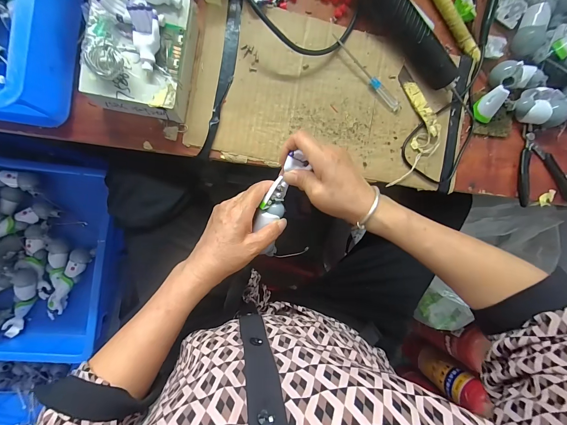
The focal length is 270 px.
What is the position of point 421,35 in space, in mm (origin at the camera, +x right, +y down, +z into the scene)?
(170, -217, 336)

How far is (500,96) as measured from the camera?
1.183 feet

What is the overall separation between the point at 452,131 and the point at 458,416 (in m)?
0.35

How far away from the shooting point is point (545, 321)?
23.6 centimetres

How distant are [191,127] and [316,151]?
0.16m

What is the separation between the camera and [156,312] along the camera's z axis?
0.897 ft

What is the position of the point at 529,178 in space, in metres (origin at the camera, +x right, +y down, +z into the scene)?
(0.360, -0.050, 0.400)

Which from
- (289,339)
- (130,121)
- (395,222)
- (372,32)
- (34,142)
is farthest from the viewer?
(34,142)

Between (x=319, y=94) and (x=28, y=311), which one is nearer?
(x=319, y=94)

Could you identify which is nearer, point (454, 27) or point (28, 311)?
point (454, 27)

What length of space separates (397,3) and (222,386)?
1.425 feet

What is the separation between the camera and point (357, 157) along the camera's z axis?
37.0cm

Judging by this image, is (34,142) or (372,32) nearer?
(372,32)

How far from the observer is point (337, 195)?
275mm

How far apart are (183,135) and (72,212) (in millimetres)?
413

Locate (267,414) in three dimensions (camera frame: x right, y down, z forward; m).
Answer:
(-0.010, 0.127, 0.173)

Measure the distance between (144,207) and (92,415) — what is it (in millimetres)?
217

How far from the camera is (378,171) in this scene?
1.214 feet

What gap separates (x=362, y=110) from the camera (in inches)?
14.45

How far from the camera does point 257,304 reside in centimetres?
39.2

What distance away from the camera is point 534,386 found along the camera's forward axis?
22.0cm

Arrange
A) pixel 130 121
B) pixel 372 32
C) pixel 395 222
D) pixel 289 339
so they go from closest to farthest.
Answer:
pixel 289 339, pixel 395 222, pixel 130 121, pixel 372 32

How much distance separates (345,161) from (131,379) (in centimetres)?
29.8
